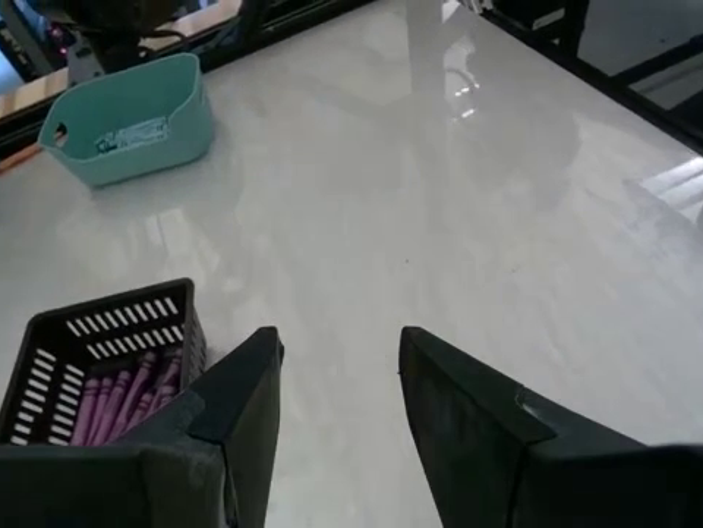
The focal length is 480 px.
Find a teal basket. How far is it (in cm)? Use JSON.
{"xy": [126, 126], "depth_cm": 51.7}
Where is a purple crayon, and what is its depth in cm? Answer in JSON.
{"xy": [91, 387], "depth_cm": 31.2}
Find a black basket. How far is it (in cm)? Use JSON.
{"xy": [91, 336], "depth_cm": 31.7}
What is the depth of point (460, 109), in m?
0.42
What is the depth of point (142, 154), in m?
0.45
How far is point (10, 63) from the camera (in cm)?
184.0
